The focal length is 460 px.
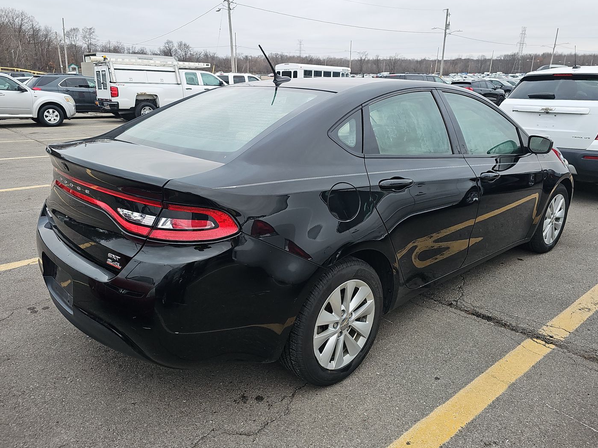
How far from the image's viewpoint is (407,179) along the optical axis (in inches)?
102

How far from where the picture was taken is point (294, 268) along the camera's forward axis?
2.03 m

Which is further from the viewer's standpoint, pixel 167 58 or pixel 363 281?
pixel 167 58

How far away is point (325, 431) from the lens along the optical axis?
6.98 ft

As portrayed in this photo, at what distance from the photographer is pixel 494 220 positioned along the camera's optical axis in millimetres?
3379

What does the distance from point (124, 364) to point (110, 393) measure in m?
0.24

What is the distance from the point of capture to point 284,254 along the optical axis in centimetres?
200

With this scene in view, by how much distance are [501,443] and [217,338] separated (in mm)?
1374

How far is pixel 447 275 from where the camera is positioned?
3.13 metres

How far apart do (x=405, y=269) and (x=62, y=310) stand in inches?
73.3

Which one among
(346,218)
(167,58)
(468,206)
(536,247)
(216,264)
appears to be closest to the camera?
(216,264)

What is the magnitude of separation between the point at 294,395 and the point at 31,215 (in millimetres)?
4129

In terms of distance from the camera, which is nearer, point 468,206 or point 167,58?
point 468,206

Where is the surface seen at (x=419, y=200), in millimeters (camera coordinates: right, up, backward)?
(701, 134, -2652)

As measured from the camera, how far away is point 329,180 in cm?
222

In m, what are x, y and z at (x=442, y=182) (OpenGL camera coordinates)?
(0.88, 0.26, -2.82)

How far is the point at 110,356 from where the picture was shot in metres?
2.62

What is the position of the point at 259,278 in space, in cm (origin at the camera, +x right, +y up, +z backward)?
(-17, -23, -195)

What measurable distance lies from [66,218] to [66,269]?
28 centimetres

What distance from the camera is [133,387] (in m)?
2.37

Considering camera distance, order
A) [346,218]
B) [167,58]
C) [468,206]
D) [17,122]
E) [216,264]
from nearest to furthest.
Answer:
[216,264] < [346,218] < [468,206] < [17,122] < [167,58]

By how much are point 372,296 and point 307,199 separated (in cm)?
75

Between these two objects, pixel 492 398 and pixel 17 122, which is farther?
pixel 17 122
